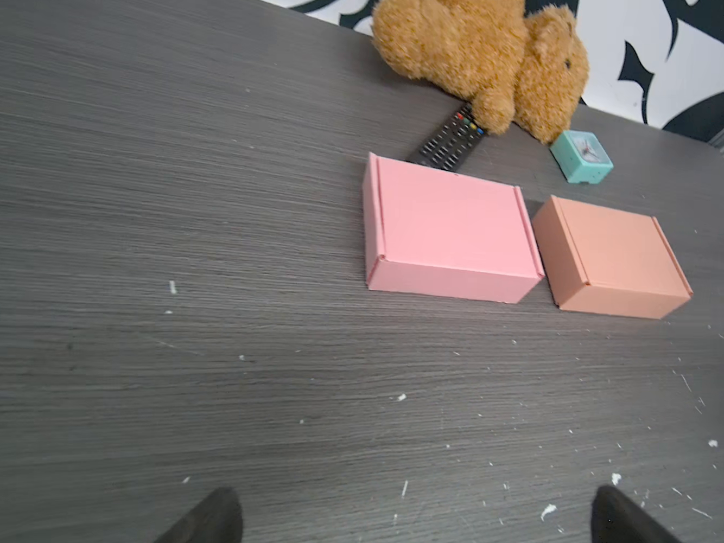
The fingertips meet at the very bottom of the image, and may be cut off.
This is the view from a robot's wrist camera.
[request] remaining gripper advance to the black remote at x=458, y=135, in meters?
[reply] 0.390 meters.
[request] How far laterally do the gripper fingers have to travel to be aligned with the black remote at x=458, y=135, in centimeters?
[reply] Best guess: 5.8 centimeters to the right.
